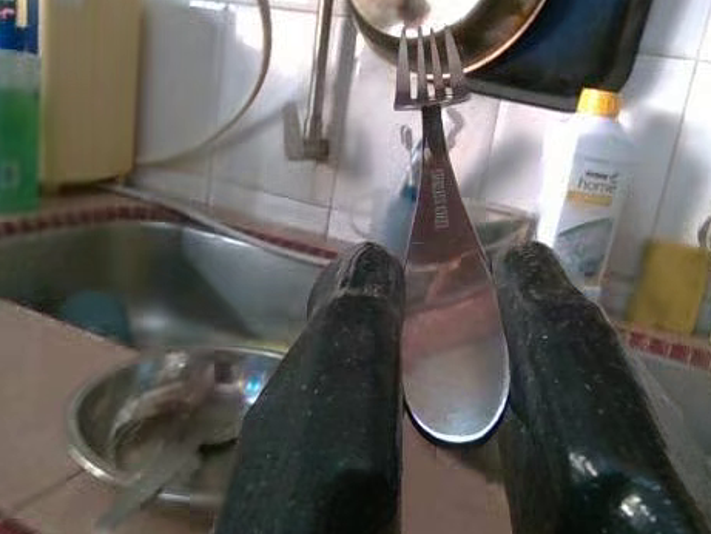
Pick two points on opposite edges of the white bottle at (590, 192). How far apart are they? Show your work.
True size ≈ 7.5 cm
Endpoints: (543, 184), (624, 198)
Apparent size = sqrt((624 - 543)^2 + (198 - 184)^2) = 82 px
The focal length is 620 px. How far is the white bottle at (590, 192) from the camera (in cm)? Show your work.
Depth = focal length * true size / apparent size = 620 * 7.5 / 82 = 56.7 cm
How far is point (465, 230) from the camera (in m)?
0.119
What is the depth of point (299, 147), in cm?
71.5
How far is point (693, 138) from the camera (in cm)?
62.2
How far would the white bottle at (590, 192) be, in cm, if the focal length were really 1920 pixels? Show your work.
Depth = focal length * true size / apparent size = 1920 * 7.5 / 82 = 175.6 cm
